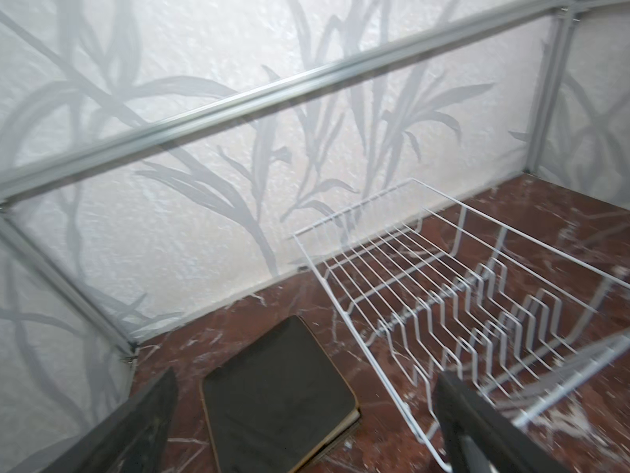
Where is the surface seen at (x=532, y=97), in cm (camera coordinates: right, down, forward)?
(58.2, -34.8, 73.3)

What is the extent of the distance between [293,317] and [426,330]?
9.63 inches

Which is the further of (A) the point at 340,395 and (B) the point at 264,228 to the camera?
(B) the point at 264,228

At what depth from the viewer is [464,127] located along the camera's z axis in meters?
0.706

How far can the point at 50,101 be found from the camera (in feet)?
1.306

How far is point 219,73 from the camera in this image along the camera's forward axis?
46.4cm

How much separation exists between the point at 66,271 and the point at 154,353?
0.238 m

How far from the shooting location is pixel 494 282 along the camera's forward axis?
1.766 ft

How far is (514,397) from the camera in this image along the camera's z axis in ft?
1.271

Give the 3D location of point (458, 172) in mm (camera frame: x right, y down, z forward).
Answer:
(405, -169, 768)

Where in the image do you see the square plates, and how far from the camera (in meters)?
[275,401], 0.405 meters

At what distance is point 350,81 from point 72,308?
0.723 meters

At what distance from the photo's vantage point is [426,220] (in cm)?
72.4

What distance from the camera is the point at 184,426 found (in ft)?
1.459

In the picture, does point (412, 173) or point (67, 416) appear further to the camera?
point (412, 173)

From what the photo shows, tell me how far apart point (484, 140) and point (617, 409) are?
605 mm

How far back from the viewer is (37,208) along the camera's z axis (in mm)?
455

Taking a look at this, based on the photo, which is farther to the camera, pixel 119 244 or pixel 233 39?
pixel 119 244
